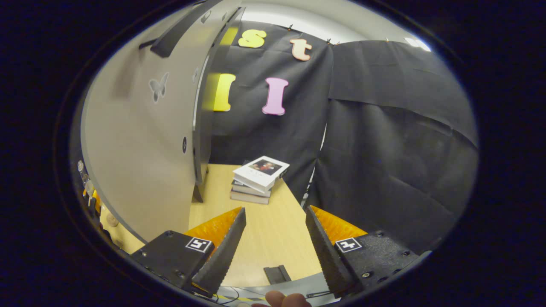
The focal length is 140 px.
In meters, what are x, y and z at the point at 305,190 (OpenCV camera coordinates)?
(0.303, 0.365, 1.256)

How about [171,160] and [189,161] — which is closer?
[171,160]

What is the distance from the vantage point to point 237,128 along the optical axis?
87.4 centimetres

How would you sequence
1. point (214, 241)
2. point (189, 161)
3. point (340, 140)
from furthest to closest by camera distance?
point (340, 140) > point (189, 161) > point (214, 241)

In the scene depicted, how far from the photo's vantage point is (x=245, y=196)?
56.9 cm

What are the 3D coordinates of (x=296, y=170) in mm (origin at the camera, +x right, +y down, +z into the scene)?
(184, 131, 1118)

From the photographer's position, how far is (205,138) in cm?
48.9

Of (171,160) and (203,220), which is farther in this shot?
(203,220)

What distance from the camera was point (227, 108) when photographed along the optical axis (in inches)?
31.12

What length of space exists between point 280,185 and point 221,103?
2.121 ft

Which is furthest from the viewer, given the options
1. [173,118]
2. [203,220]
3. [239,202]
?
[239,202]

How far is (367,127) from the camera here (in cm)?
72.8

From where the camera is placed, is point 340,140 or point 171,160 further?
point 340,140

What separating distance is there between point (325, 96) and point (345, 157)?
1.831 feet

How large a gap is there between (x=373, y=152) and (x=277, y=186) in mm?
650

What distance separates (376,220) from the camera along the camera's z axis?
2.134 feet

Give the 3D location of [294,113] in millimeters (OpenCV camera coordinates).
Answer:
(151, -362, 956)

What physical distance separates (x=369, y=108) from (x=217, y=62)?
2.964ft

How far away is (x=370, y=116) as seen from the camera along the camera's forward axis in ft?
2.293

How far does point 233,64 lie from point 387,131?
1129 mm

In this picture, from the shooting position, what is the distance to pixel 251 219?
1.545ft

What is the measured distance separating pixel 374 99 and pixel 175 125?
1.017 metres

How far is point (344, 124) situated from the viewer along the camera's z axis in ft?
2.881
